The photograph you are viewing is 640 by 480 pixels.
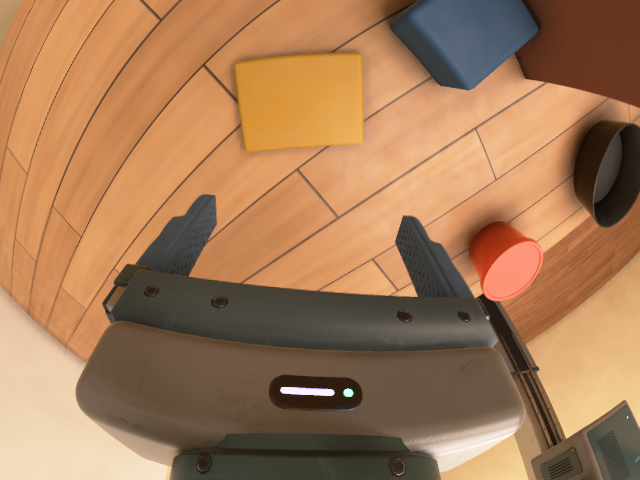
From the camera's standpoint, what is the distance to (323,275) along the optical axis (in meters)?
0.393

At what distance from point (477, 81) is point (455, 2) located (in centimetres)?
7.4

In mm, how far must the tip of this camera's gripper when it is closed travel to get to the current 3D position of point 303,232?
190

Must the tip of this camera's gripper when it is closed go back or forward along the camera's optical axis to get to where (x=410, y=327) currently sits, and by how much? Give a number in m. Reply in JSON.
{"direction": "back", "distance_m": 0.093}

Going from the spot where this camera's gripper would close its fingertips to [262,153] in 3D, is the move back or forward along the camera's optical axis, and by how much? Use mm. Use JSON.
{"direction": "forward", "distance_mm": 132}

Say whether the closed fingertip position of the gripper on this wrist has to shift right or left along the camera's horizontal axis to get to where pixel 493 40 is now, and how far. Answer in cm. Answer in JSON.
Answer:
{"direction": "right", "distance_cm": 15.8}

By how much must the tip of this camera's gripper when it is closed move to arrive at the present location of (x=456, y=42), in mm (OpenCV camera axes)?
(120, -152, 8)

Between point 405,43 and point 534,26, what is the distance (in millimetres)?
136

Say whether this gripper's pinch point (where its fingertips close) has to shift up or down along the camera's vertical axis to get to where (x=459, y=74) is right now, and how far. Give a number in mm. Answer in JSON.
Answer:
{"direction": "up", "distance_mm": 129}

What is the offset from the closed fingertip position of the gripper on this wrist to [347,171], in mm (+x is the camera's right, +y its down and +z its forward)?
(38, -65, 146)

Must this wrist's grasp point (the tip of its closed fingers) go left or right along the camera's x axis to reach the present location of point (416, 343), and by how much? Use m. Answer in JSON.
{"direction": "right", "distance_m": 0.031}

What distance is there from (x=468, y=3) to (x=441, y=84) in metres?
0.096

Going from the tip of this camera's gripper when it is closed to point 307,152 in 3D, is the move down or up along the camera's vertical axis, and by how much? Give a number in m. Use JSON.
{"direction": "up", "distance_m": 0.084}

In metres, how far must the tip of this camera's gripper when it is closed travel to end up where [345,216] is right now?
0.183

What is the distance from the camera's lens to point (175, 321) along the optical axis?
61mm

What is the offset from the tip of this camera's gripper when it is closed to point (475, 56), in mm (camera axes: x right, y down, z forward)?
(140, -145, 13)

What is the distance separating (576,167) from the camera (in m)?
0.287

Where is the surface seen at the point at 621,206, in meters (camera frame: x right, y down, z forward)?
(0.533, -0.059, 0.282)

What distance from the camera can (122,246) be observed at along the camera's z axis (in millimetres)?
358

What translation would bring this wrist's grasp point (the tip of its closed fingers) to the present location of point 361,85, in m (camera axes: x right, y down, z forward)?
(0.048, -0.142, 0.085)
